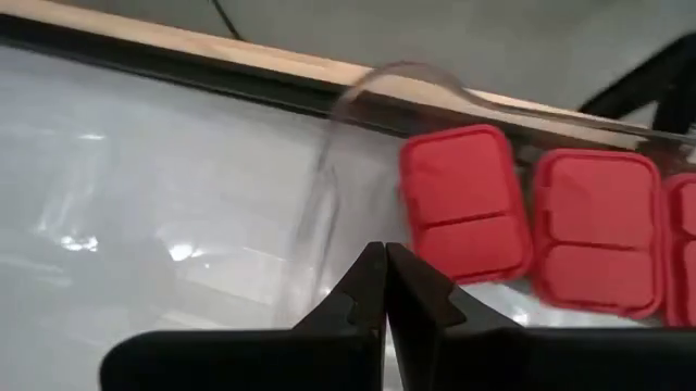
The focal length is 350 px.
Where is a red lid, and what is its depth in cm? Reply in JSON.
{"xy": [460, 186], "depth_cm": 14.7}
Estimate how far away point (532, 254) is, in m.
0.14
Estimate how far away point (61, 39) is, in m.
0.27
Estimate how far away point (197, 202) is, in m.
0.25
